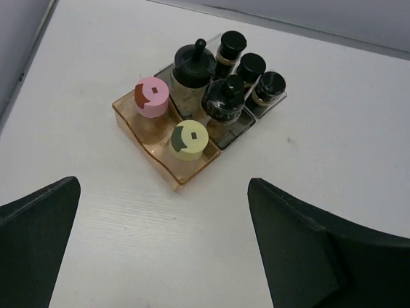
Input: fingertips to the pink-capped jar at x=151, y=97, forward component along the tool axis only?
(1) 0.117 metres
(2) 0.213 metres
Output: 2
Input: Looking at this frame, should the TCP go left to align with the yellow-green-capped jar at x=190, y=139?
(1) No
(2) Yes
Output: 1
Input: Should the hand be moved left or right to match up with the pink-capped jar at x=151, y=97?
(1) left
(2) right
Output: 1
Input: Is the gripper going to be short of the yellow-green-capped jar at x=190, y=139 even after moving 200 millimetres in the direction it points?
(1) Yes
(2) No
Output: 2
